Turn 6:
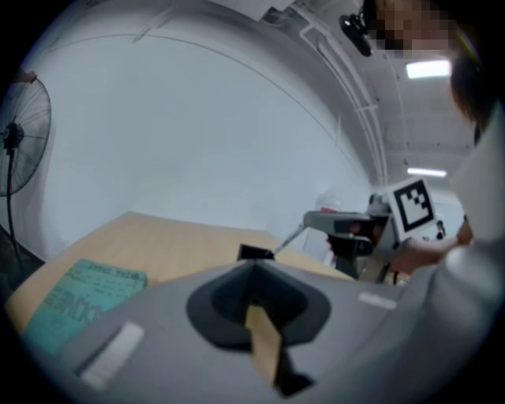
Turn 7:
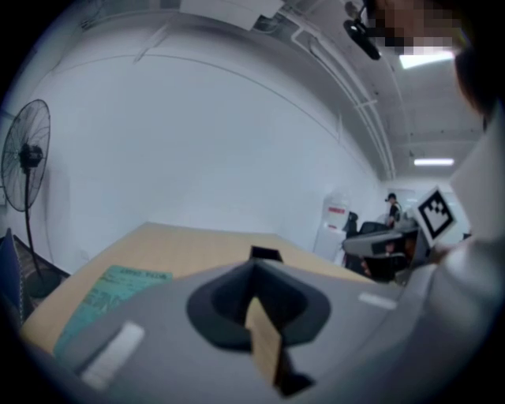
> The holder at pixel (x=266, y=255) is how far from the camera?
About 34.4 cm.
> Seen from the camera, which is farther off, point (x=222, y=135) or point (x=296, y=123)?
My answer is point (x=296, y=123).
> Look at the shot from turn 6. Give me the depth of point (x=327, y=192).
Somewhere near 127.1 cm.
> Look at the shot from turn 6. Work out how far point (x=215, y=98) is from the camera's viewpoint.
I'd estimate 64.2 cm.
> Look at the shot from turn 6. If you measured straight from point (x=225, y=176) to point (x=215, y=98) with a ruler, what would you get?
About 56.3 cm.
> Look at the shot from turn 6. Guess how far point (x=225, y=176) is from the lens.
Around 77.6 cm.
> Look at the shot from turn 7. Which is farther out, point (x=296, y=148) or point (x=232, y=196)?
Point (x=296, y=148) is deeper.
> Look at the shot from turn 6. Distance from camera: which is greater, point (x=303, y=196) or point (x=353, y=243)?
Point (x=303, y=196), by depth.
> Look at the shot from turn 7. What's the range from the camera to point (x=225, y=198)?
It's roughly 82.4 cm from the lens.
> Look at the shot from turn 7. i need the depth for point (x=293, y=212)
111.5 cm.
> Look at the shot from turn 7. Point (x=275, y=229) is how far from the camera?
About 103.5 cm from the camera.
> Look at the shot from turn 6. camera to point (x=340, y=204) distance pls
The camera is 113.6 cm from point (x=340, y=204).
